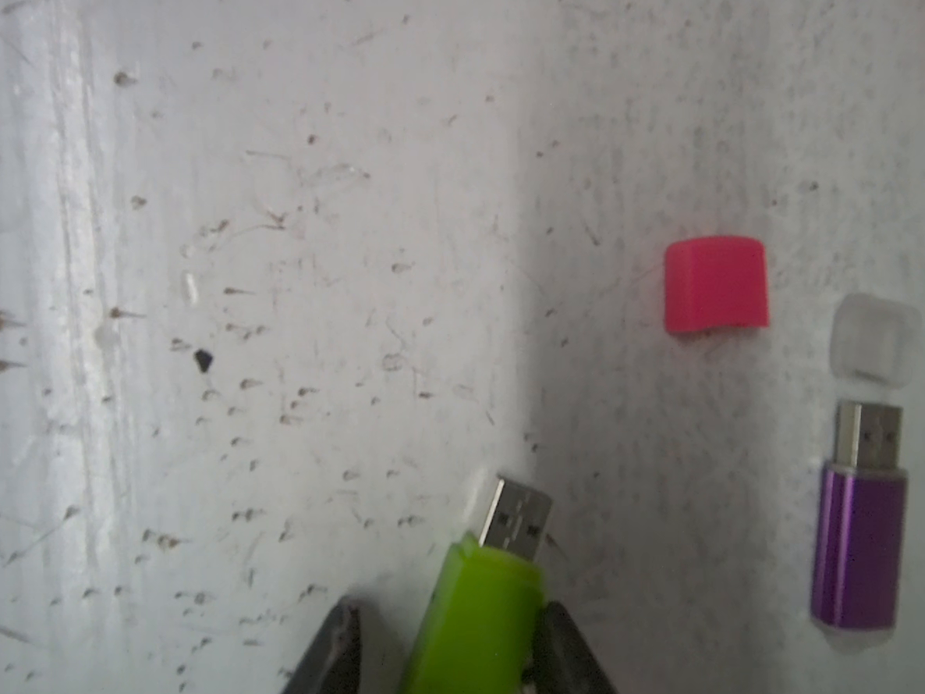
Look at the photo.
the pink cap up/down offset (gripper frame):
up by 5.2 cm
fingertip plane to the pink cap:
3.6 cm
the pink cap left or right of hand:
right
finger-to-green usb drive gap:
0.5 cm
